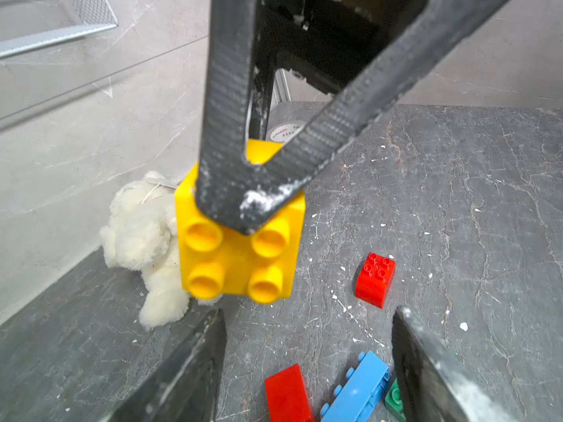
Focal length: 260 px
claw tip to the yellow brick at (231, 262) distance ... 4.4 centimetres
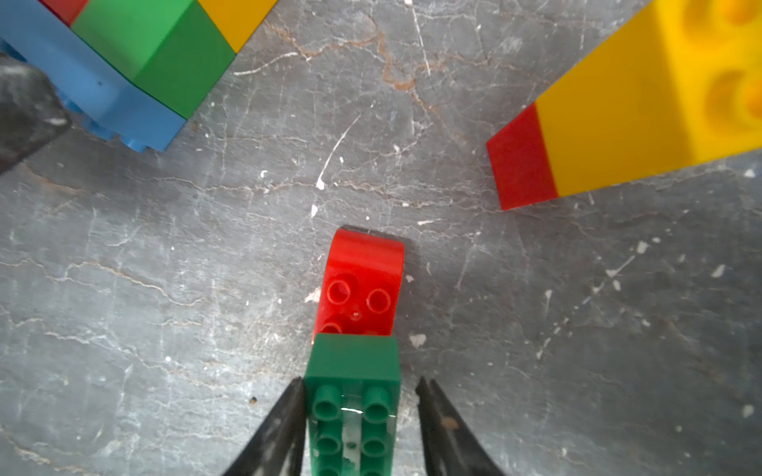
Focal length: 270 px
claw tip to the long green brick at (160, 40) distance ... 14.3 centimetres
